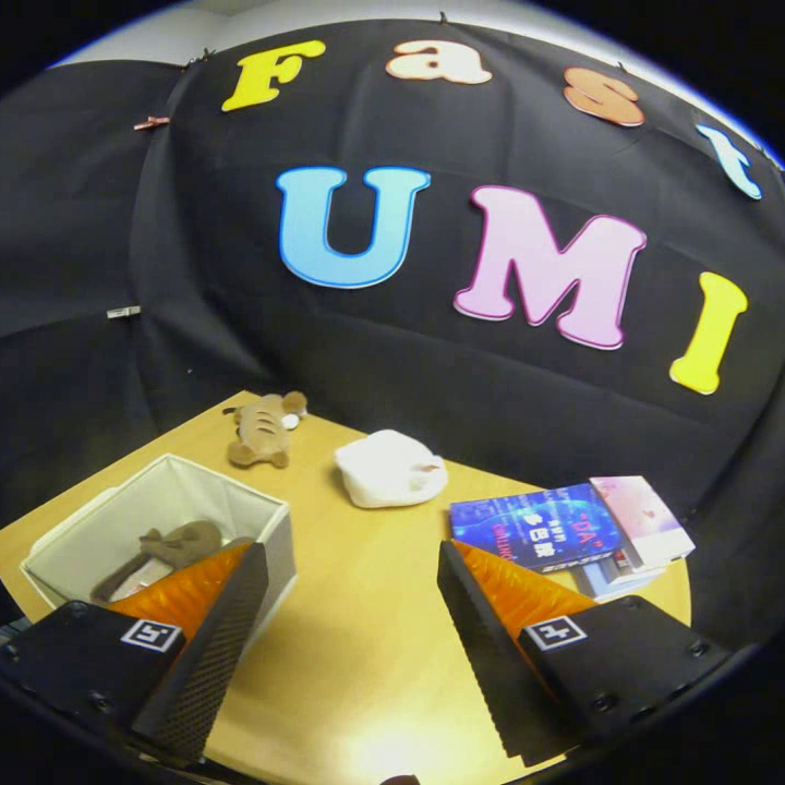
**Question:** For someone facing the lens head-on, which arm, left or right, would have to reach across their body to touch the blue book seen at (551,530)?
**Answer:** right

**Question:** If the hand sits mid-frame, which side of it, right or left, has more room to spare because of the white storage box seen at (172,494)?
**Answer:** right

